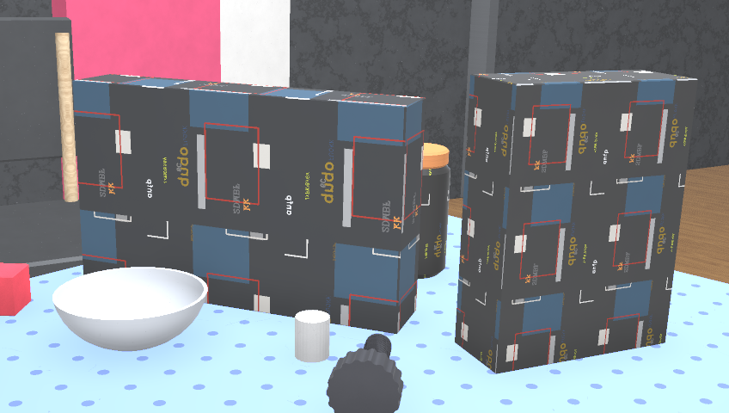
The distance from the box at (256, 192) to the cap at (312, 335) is 5.5 in.
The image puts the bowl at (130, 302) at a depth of 29.0 in.
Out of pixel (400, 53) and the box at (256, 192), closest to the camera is the box at (256, 192).
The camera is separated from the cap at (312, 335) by 26.0 in.
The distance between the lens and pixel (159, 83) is 29.9 in.
